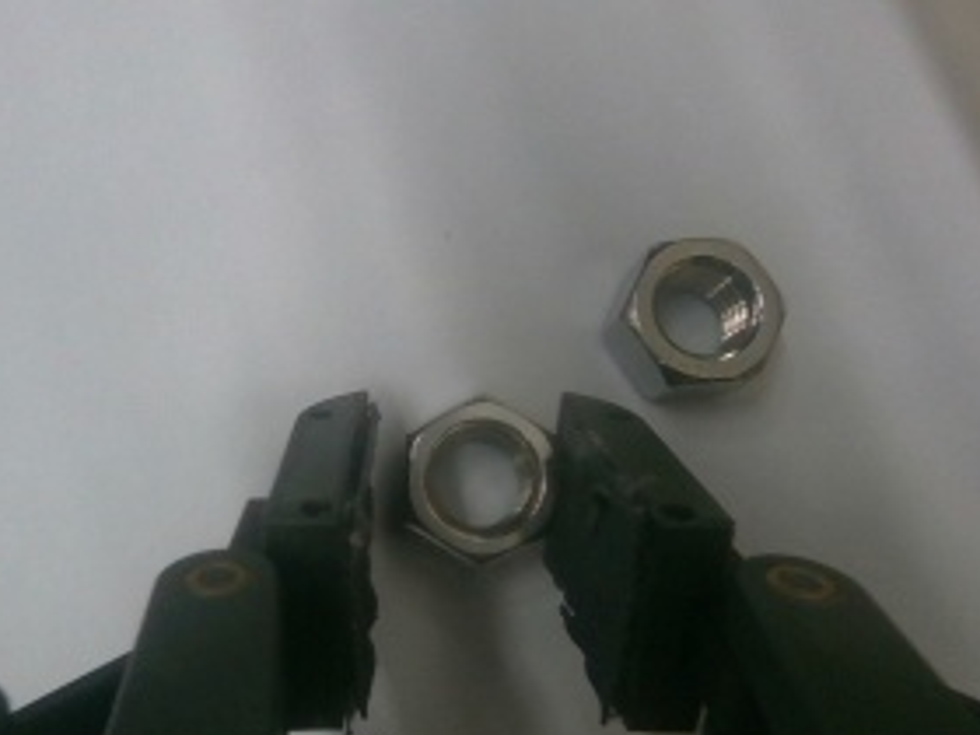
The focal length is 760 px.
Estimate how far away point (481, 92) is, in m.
0.123
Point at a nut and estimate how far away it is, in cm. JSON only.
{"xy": [705, 274], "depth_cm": 10.9}
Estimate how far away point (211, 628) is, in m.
0.063
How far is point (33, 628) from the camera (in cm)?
11.0
